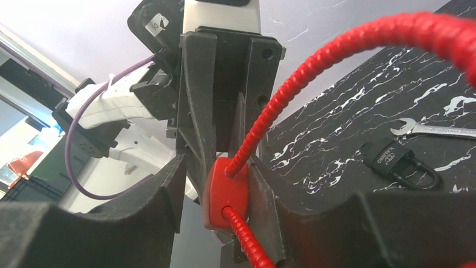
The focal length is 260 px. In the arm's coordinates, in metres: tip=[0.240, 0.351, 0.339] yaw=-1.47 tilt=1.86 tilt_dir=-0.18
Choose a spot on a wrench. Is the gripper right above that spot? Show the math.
Wrench: pixel (412, 128)
Spot straight below the gripper: below the image
Gap right in the image ~ 0.156 m
Gap up in the image ~ 0.246 m
Image right, in the arm's axes = (cos(yaw), sin(yaw)) = (cos(-1.47), sin(-1.47)) = (0.101, -0.995)
Image up, in the arm's axes = (-sin(yaw), cos(yaw)) = (0.995, 0.101)
Move = gap right * image right + gap up * image up = 0.156 * (0.101, -0.995) + 0.246 * (0.995, 0.101) = (0.261, -0.130) m
Goal = tip + move = (0.240, 0.351) + (0.261, -0.130) = (0.501, 0.221) m
Distance to move = sqrt(0.261**2 + (-0.130)**2) = 0.292 m
Lined up (within 0.02 m)? 0.292 >= 0.02, so no
